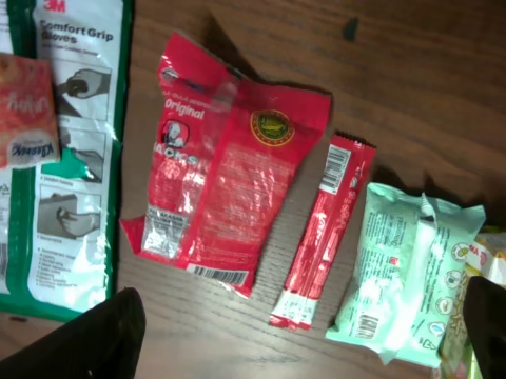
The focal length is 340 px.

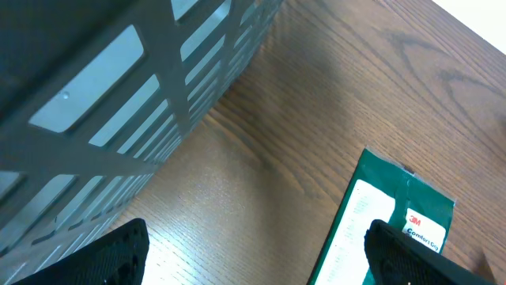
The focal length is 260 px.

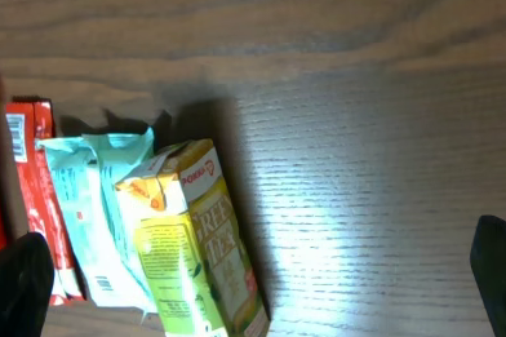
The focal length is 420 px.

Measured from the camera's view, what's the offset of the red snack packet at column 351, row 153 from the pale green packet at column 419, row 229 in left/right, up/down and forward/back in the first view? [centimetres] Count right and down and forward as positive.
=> (-4.2, -5.2, 1.6)
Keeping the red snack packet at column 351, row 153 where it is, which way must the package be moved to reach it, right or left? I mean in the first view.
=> right
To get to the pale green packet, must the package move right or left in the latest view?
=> left
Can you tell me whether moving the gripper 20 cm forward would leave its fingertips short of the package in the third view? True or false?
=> false
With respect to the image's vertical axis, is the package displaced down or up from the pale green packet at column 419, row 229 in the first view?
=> up
